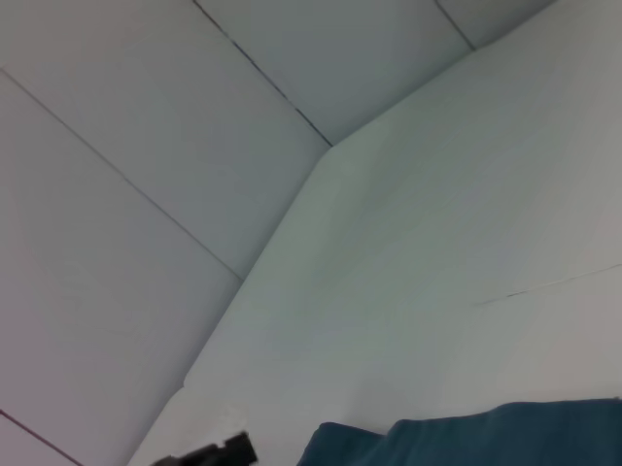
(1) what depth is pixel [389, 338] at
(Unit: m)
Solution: It's roughly 0.541 m from the lens.
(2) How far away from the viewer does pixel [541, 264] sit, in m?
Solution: Roughly 0.453 m from the viewpoint.
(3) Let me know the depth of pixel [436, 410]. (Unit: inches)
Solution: Somewhere near 16.8 in.
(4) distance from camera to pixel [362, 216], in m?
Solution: The depth is 0.813 m.
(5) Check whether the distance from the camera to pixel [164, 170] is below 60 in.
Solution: Yes
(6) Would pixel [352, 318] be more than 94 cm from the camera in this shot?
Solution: No
